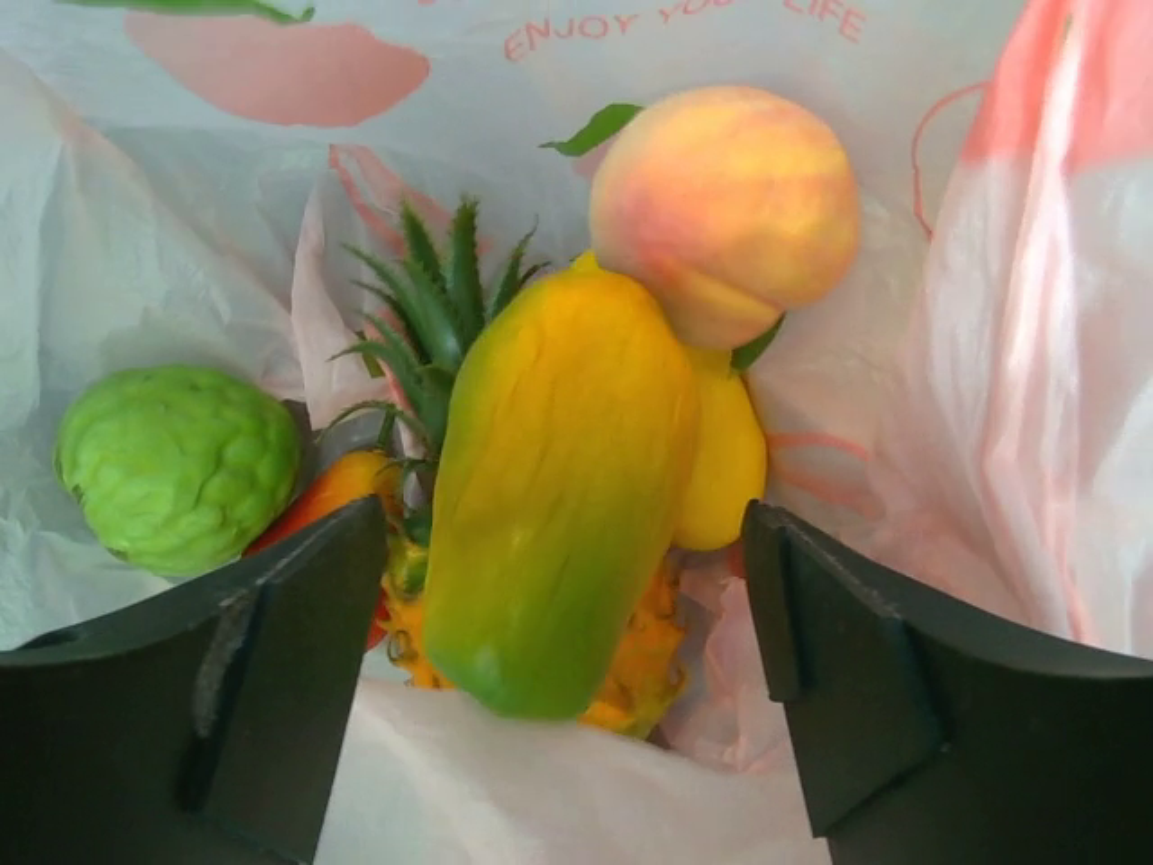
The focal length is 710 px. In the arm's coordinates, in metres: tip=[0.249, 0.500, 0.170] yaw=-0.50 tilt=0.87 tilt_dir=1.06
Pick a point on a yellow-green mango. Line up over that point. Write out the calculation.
Yellow-green mango: at (559, 415)
Spot straight below the gripper: (566, 512)
Offset right in the picture ≈ -0.002 m
Offset up in the picture ≈ 0.022 m
Picture right, in the arm's axes = (cos(yaw), sin(yaw)) = (cos(-0.50), sin(-0.50)) = (0.878, -0.479)
Picture up, in the arm's axes = (-sin(yaw), cos(yaw)) = (0.479, 0.878)
Move = offset right · picture right + offset up · picture up = -0.002 · (0.878, -0.479) + 0.022 · (0.479, 0.878) = (0.009, 0.020) m
Target = tip + move = (0.249, 0.500) + (0.009, 0.020) = (0.258, 0.520) m
Distance to move = √(0.009² + 0.020²) = 0.022 m
Lined up already (within 0.02 m)? 0.022 ≥ 0.02, so no
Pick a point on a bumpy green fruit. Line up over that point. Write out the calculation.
Bumpy green fruit: at (177, 465)
Spot straight below the gripper: (566, 512)
Offset right in the picture ≈ -0.121 m
Offset up in the picture ≈ 0.007 m
Picture right, in the arm's axes = (cos(yaw), sin(yaw)) = (cos(-0.50), sin(-0.50)) = (0.878, -0.479)
Picture up, in the arm's axes = (-sin(yaw), cos(yaw)) = (0.479, 0.878)
Move = offset right · picture right + offset up · picture up = -0.121 · (0.878, -0.479) + 0.007 · (0.479, 0.878) = (-0.103, 0.064) m
Target = tip + move = (0.249, 0.500) + (-0.103, 0.064) = (0.146, 0.564) m
Distance to move = √((-0.103)² + 0.064²) = 0.121 m
Lined up already (within 0.02 m)? 0.121 ≥ 0.02, so no
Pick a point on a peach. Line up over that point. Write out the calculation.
Peach: at (726, 208)
Spot straight below the gripper: (566, 512)
Offset right in the picture ≈ 0.039 m
Offset up in the picture ≈ 0.074 m
Picture right, in the arm's axes = (cos(yaw), sin(yaw)) = (cos(-0.50), sin(-0.50)) = (0.878, -0.479)
Picture up, in the arm's axes = (-sin(yaw), cos(yaw)) = (0.479, 0.878)
Move = offset right · picture right + offset up · picture up = 0.039 · (0.878, -0.479) + 0.074 · (0.479, 0.878) = (0.070, 0.046) m
Target = tip + move = (0.249, 0.500) + (0.070, 0.046) = (0.319, 0.546) m
Distance to move = √(0.070² + 0.046²) = 0.084 m
Lined up already (within 0.02 m)? 0.084 ≥ 0.02, so no
